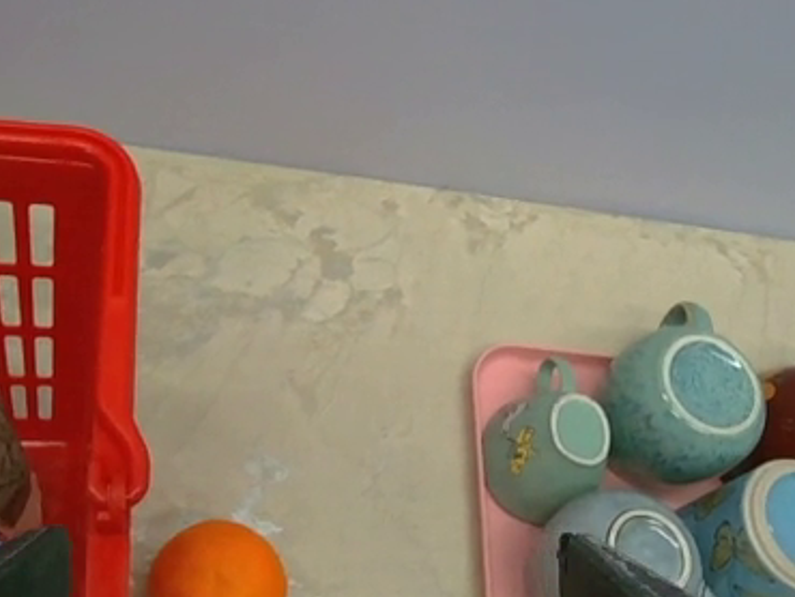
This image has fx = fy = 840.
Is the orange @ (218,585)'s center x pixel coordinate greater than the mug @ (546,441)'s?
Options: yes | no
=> no
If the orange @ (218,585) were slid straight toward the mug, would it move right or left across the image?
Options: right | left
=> right
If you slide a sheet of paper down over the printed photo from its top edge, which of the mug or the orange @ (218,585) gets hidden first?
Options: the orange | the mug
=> the mug
